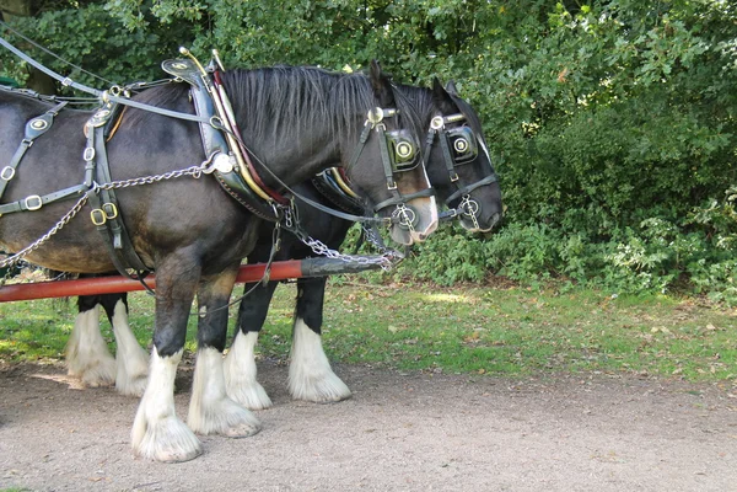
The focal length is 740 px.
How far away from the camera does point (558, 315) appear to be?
855cm

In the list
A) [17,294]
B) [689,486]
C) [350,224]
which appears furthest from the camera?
[350,224]

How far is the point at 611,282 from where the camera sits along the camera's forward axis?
30.8ft

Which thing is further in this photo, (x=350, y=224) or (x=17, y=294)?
(x=350, y=224)

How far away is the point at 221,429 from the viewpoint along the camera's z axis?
14.1 feet

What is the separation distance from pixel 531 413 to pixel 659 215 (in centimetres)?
598

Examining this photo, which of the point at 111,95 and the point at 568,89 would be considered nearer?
the point at 111,95

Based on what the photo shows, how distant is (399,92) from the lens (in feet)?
13.4

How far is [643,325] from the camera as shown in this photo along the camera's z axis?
8.02 m

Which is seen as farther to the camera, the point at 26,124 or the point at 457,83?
the point at 457,83

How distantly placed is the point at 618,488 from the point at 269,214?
2241 mm

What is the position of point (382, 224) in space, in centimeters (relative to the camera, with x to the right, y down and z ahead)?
(8, -12, 418)

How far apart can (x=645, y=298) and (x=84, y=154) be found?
724 centimetres

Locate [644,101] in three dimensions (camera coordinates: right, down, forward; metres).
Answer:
(3.19, -1.67, 8.55)

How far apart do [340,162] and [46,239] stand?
5.28 feet

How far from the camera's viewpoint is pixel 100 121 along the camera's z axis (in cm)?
386

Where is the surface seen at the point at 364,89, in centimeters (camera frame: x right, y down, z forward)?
(-2, -85, 400)

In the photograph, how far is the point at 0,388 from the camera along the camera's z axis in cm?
530

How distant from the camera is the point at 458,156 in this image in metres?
4.23

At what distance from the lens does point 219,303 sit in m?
4.30

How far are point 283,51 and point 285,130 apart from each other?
4014mm

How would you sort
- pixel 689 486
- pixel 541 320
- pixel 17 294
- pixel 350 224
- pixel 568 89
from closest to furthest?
pixel 689 486 → pixel 17 294 → pixel 350 224 → pixel 568 89 → pixel 541 320

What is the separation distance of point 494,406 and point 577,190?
6282 millimetres
